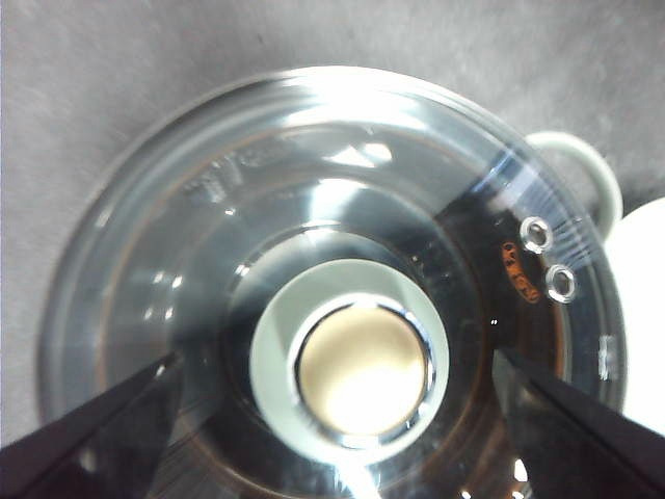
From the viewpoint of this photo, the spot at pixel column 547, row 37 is 38.1 cm away.
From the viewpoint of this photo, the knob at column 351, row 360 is 14.2 cm away.
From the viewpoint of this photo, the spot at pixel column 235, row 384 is 29.2 cm away.
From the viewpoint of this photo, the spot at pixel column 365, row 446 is 14.2 cm away.
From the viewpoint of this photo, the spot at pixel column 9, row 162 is 32.9 cm away.
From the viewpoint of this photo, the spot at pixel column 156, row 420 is 10.7 cm away.
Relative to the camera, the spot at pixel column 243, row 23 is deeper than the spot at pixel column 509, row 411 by 24.1 cm.
